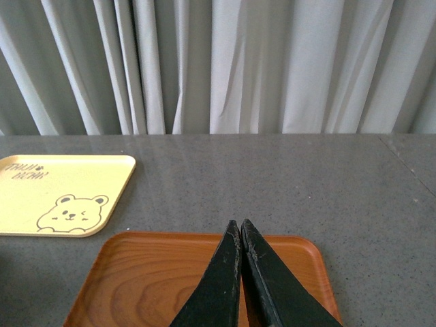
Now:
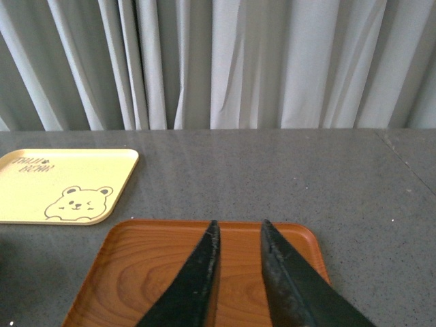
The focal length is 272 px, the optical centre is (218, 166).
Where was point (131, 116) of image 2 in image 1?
[128, 120]
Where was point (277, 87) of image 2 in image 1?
[279, 91]
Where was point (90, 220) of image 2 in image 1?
[84, 232]
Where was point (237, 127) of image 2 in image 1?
[237, 131]
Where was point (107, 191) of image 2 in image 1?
[102, 200]
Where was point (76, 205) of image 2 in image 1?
[70, 215]
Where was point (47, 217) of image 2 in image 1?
[39, 228]
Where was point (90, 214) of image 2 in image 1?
[84, 225]
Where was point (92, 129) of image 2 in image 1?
[89, 134]
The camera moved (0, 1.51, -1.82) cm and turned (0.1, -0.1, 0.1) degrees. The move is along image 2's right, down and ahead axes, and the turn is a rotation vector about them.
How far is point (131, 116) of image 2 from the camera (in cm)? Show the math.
In image 1: (128, 120)
Lens distortion: small
With the camera's turn undone = (128, 120) rotated by (-0.1, 0.1, -0.1) degrees = (128, 121)
Shift in y = 121 - 116 = 5 px, too small to triangulate
Depth by eye ≈ 71.2 cm
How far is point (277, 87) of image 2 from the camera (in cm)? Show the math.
In image 1: (279, 91)
Lens distortion: small
With the camera's turn undone = (279, 91) rotated by (-0.1, 0.1, -0.1) degrees = (279, 91)
Shift in y = 91 - 87 = 4 px, too small to triangulate
Depth by eye ≈ 66.6 cm
